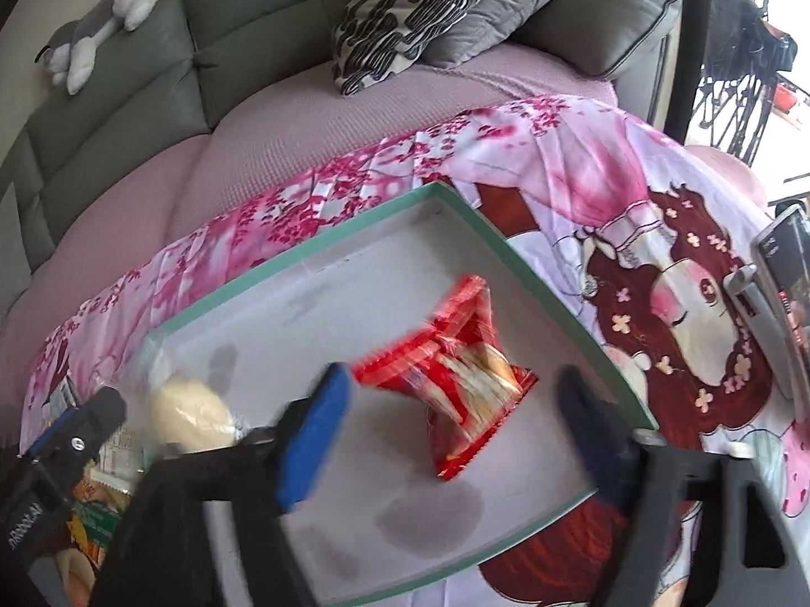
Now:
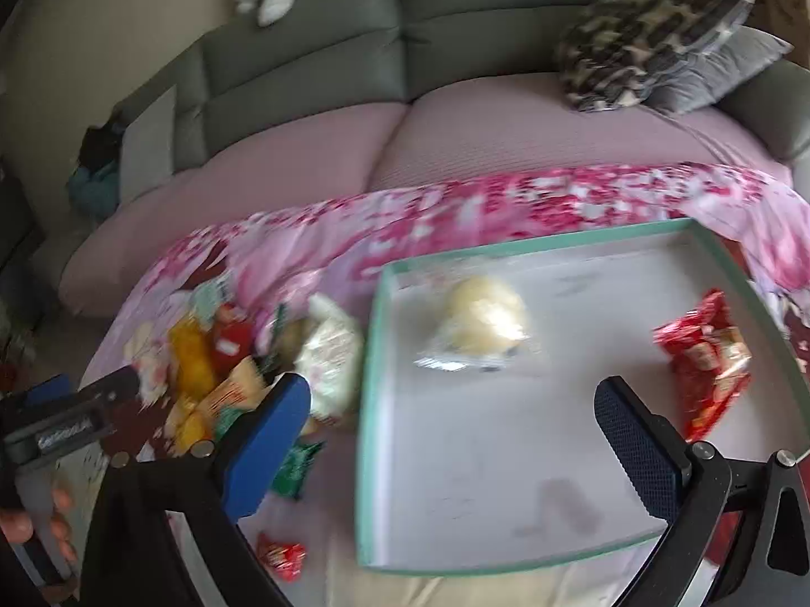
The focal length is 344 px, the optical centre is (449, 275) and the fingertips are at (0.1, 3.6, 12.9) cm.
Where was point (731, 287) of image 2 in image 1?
[494, 254]
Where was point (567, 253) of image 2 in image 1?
[296, 271]
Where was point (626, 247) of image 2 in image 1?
[363, 240]
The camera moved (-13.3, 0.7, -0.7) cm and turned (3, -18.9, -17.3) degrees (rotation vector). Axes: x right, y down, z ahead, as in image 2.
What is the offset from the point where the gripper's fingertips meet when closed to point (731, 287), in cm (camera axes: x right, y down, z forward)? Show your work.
Same point in image 1: (494, 254)
Lens distortion: too large to triangulate
Depth by eye ≈ 21.5 cm
Right of the camera ≈ 23.5 cm
Down from the camera ≈ 1.0 cm
Offset = (right, down, depth) - fingertips = (23.5, 1.0, 21.5) - (0.1, 3.6, 12.9) = (23.4, -2.6, 8.6) cm
Between the fingers? no
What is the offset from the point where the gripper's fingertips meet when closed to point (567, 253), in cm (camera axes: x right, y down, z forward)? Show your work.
Same point in image 1: (296, 271)
Lens distortion: too large to triangulate
Depth by eye ≈ 28.2 cm
Right of the camera ≈ 10.1 cm
Down from the camera ≈ -1.9 cm
Offset = (right, down, depth) - fingertips = (10.1, -1.9, 28.2) - (0.1, 3.6, 12.9) = (10.0, -5.5, 15.3) cm
Between the fingers? no
